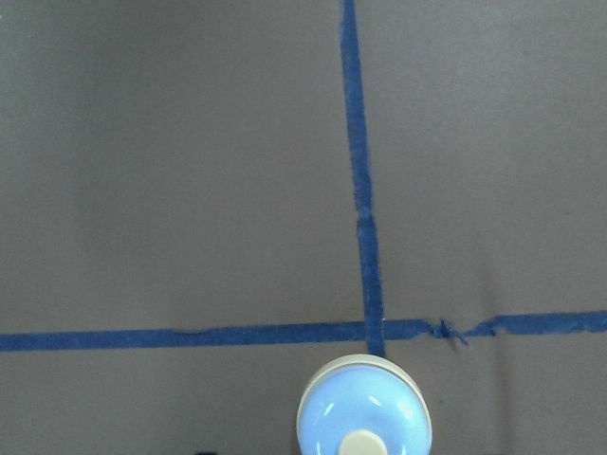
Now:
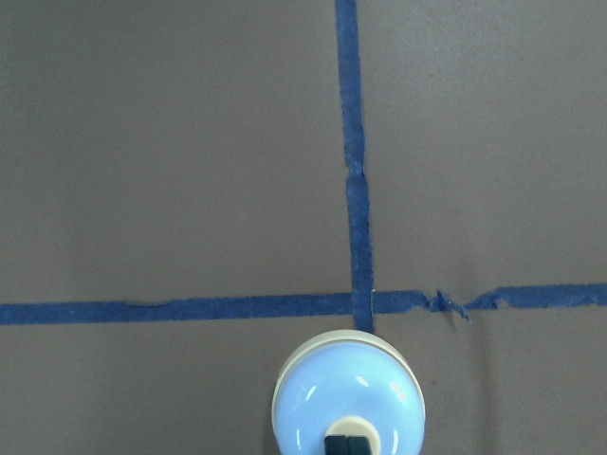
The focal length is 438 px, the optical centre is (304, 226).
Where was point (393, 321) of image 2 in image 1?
[401, 346]
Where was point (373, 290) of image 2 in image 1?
[383, 319]
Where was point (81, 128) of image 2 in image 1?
[134, 184]
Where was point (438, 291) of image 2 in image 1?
[441, 320]
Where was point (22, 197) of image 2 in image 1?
[87, 243]
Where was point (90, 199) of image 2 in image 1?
[142, 243]
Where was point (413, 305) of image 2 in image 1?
[419, 332]
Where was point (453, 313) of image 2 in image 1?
[455, 339]
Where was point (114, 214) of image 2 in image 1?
[162, 256]
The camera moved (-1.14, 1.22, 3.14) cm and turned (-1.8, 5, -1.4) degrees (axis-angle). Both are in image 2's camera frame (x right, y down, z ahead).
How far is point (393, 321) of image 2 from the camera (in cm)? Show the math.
Same point in image 1: (401, 346)
Lens distortion: small
Corrected for the turn = (401, 346) rotated by (1.8, -5, 1.4) degrees = (358, 331)
Parallax in x = 358 − 393 = -35 px
Pixels from centre = 358 − 304 = 54 px
Depth = (focal length × move right − pixels from centre × move ahead) ÷ parallax = (438 × (-1.14) − 54 × 3.14) ÷ (-35) = (-499.32 − 169.56) ÷ (-35) = -668.88 ÷ (-35) = 19.1 cm
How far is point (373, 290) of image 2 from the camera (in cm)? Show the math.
Same point in image 1: (383, 319)
Lens distortion: small
Corrected for the turn = (383, 319) rotated by (1.8, -5, 1.4) degrees = (342, 305)
Parallax in x = 342 − 373 = -31 px
Pixels from centre = 342 − 304 = 38 px
Depth = (focal length × move right − pixels from centre × move ahead) ÷ parallax = (438 × (-1.14) − 38 × 3.14) ÷ (-31) = (-499.32 − 119.32) ÷ (-31) = -618.64 ÷ (-31) = 20.0 cm
